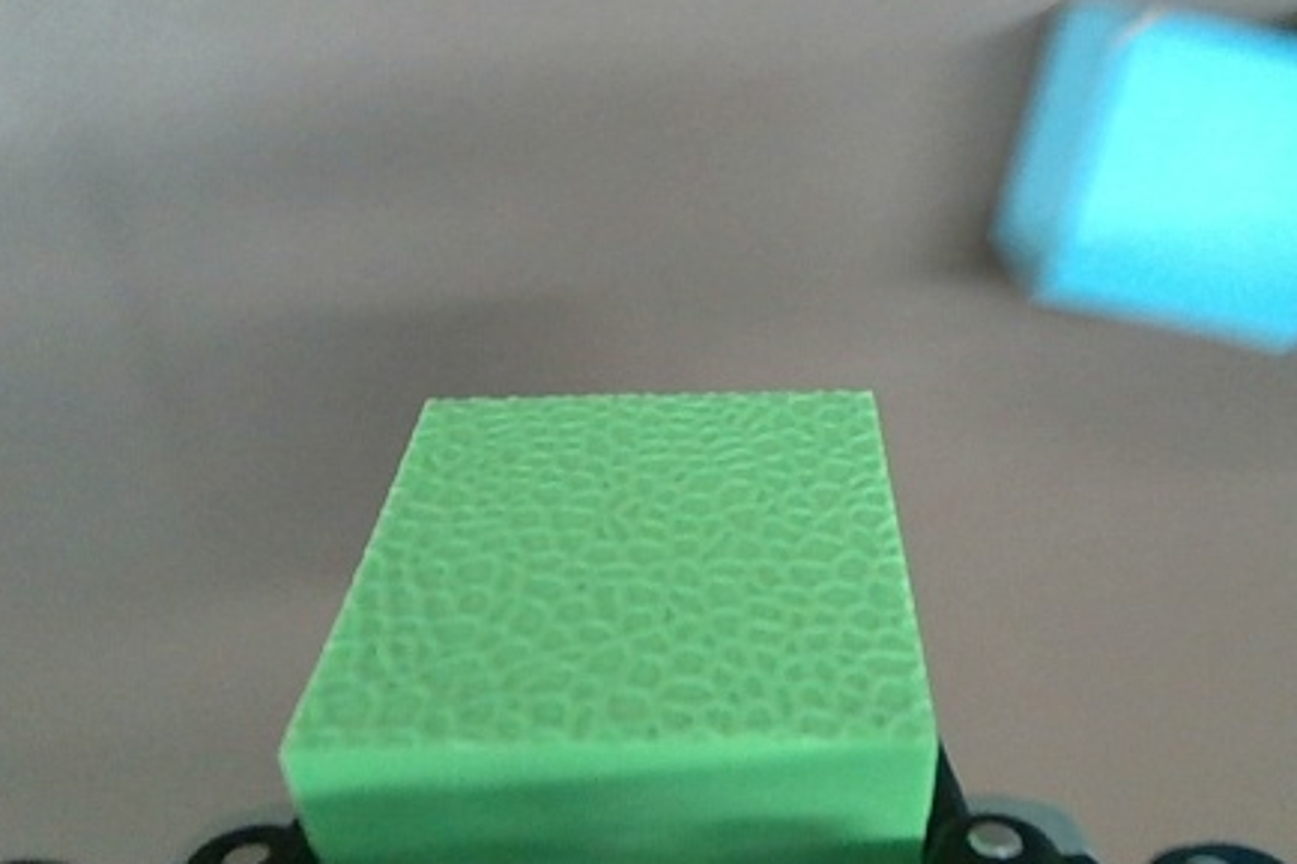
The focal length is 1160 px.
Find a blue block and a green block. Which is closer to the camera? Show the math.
Blue block: at (1190, 186), depth ≈ 24.1 cm
Green block: at (614, 733), depth ≈ 10.3 cm
Compare the depths: 10.3 < 24.1
Closer to the camera: green block
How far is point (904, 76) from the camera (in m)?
0.296
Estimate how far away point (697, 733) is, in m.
0.103
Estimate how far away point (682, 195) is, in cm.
30.9
